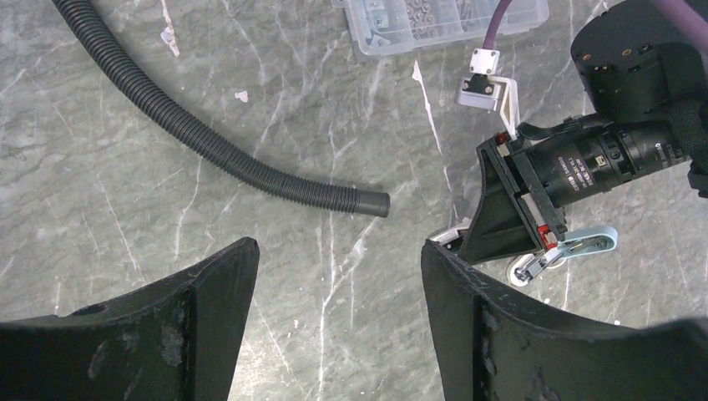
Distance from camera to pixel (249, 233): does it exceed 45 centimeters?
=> no
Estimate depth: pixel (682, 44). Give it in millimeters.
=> 190 millimeters
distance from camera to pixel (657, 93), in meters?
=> 0.22 meters
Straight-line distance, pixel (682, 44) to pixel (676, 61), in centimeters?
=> 1 centimeter
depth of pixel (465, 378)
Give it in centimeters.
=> 9 centimeters
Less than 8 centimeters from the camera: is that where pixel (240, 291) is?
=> no
